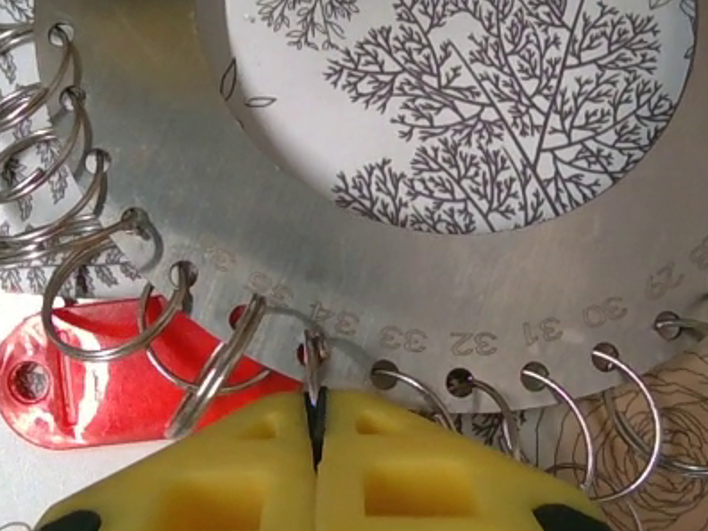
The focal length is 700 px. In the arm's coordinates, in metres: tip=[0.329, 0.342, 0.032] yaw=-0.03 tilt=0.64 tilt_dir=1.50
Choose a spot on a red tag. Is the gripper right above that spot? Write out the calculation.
Red tag: at (59, 401)
Where the gripper would land: (310, 410)
Gap right in the image: about -0.040 m
Gap up in the image: about 0.002 m
Image right, in the arm's axes = (cos(yaw), sin(yaw)) = (cos(-0.03), sin(-0.03)) = (1.000, -0.030)
Image up, in the arm's axes = (-sin(yaw), cos(yaw)) = (0.030, 1.000)
Move = gap right * image right + gap up * image up = -0.040 * (1.000, -0.030) + 0.002 * (0.030, 1.000) = (-0.040, 0.003) m
Goal = tip + move = (0.329, 0.342) + (-0.040, 0.003) = (0.289, 0.345) m
Length of the move = sqrt((-0.040)^2 + 0.003^2) = 0.040 m
Lined up (within 0.02 m)? 0.040 >= 0.02, so no
